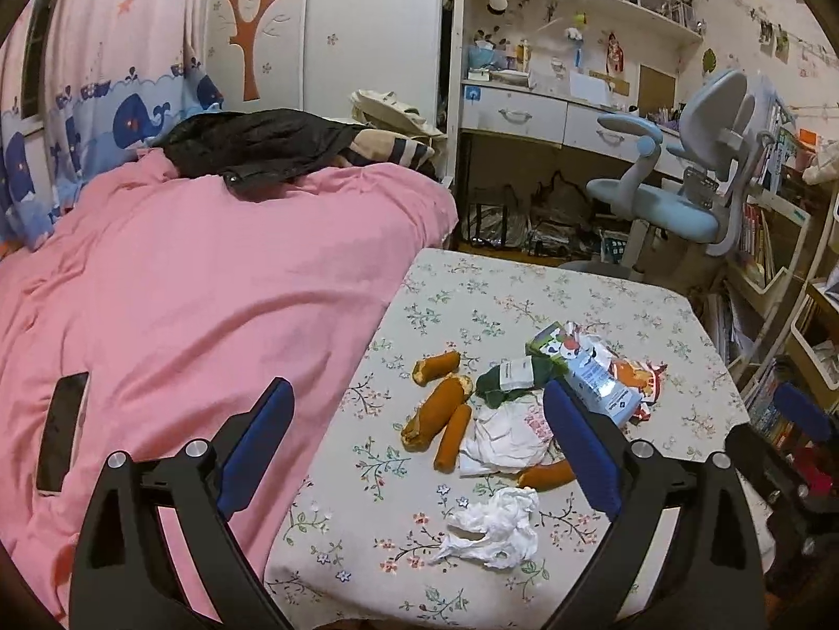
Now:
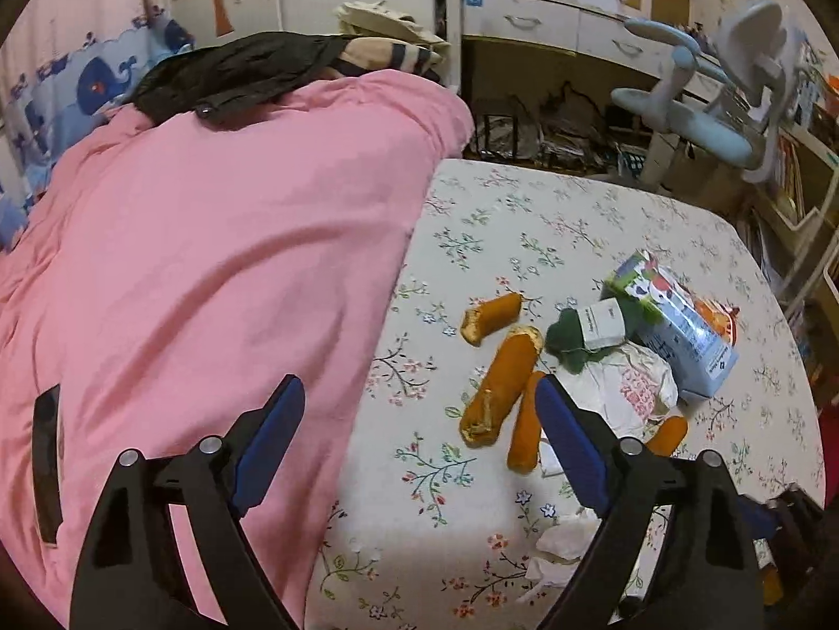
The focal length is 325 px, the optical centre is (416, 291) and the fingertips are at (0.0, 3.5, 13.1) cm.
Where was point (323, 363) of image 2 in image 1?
[311, 385]
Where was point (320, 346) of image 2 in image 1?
[311, 372]
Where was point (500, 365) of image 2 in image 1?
[434, 398]
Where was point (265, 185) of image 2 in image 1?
[281, 255]
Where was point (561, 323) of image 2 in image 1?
[488, 374]
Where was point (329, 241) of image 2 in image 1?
[326, 304]
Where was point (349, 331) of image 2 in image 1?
[332, 367]
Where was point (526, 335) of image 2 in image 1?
[456, 378]
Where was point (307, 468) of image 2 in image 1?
[290, 453]
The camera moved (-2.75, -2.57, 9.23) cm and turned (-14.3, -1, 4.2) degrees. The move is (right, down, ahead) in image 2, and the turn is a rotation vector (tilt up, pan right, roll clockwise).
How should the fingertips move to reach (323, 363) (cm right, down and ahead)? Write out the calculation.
In image 1: (311, 385)
Lens distortion: too large to triangulate
Depth by eye ≈ 19.4 cm
Right of the camera ≈ -5.9 cm
Down from the camera ≈ 4.5 cm
From the fingertips = (right, down, depth) - fingertips = (-5.9, 4.5, 19.4) - (0.0, 3.5, 13.1) = (-5.9, 1.0, 6.3) cm
Between the fingers? no
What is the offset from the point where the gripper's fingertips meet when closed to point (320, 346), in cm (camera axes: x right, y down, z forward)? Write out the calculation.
In image 1: (311, 372)
Lens distortion: too large to triangulate
Depth by eye ≈ 19.6 cm
Right of the camera ≈ -6.1 cm
Down from the camera ≈ 3.4 cm
From the fingertips = (right, down, depth) - fingertips = (-6.1, 3.4, 19.6) - (0.0, 3.5, 13.1) = (-6.1, -0.1, 6.5) cm
Between the fingers? no
